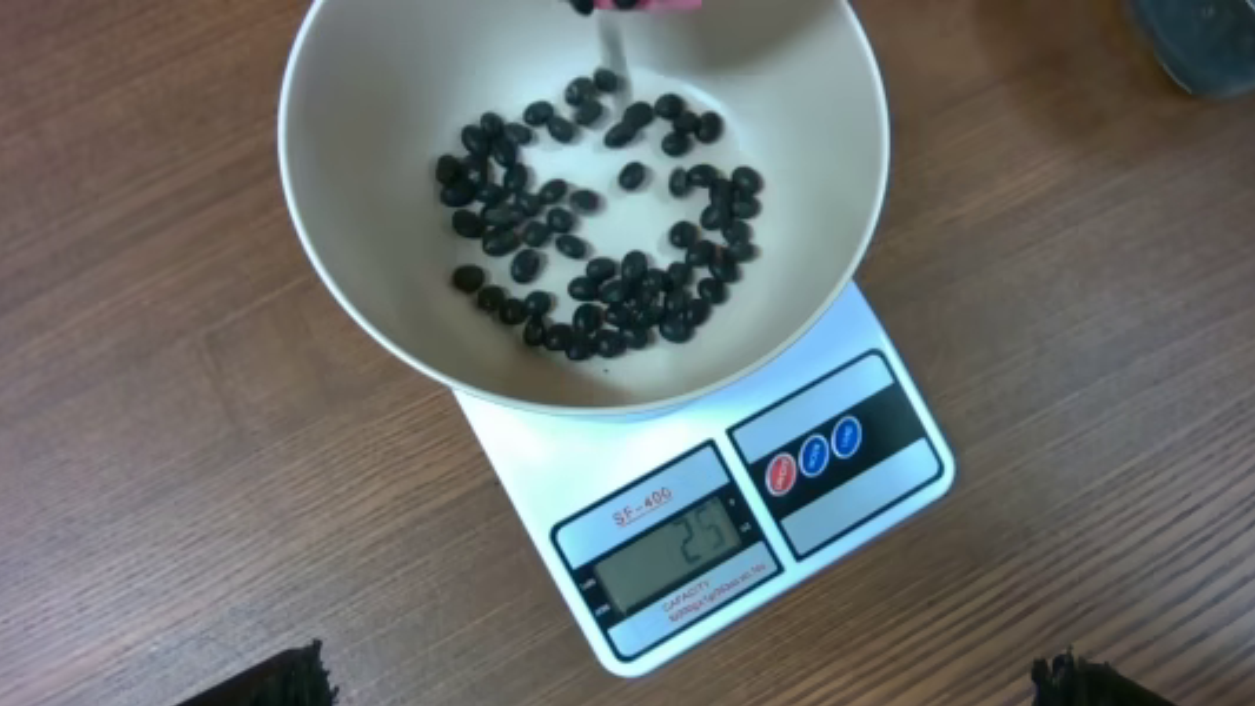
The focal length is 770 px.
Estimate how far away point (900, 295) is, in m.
0.32
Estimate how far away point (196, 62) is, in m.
0.31
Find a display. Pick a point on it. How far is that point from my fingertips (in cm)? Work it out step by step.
Where the fingertips would meet: pixel (696, 695), depth ≈ 9.5 cm
Display: pixel (693, 540), depth ≈ 27.8 cm
Ahead = object depth − fingertip depth = 27.8 − 9.5 = 18.3 cm
Right of the fingertips ≈ -0.3 cm
Down from the fingertips ≈ 0.8 cm
Distance = √(ahead² + right² + down²) = √(18.3² + (-0.3)² + 0.8²) = 18.3 cm
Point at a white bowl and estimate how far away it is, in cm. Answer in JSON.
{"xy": [406, 67], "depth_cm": 24.6}
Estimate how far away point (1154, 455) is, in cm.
31.8
